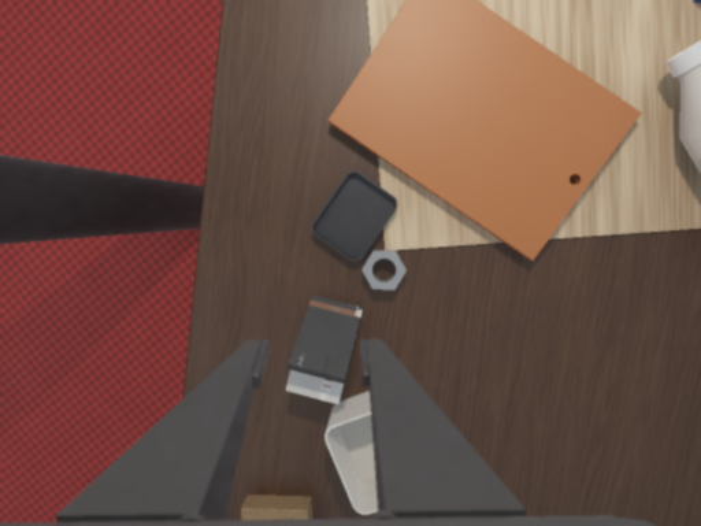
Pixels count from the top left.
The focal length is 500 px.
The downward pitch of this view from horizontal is 83°.
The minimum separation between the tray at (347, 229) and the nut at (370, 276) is 0.004m.
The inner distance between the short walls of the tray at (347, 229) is 0.061m.
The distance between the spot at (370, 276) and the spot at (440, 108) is 0.147m.
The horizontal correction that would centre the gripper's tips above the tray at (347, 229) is 0.043m.
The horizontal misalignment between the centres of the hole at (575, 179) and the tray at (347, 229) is 0.179m.
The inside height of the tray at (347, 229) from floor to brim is 0.008m.
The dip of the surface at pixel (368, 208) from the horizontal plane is 0°.
